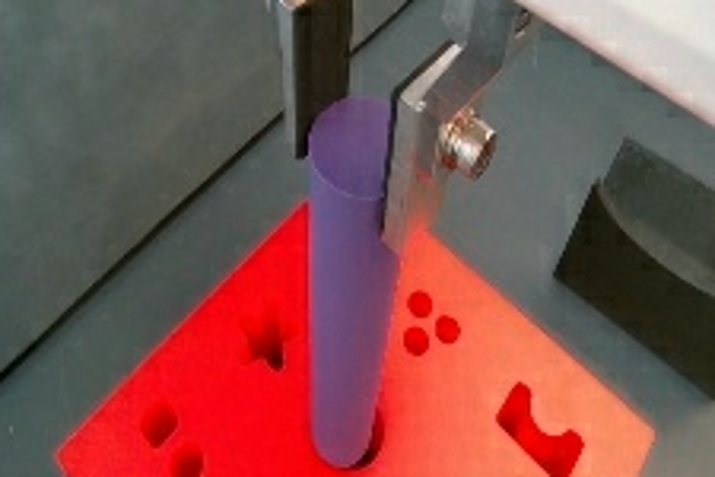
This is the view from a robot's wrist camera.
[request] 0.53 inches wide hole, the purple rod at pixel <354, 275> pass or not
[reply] No.
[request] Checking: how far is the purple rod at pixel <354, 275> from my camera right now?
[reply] About 0.160 meters from the camera.
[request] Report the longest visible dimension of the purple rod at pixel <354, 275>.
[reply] I'd say 0.143 meters.
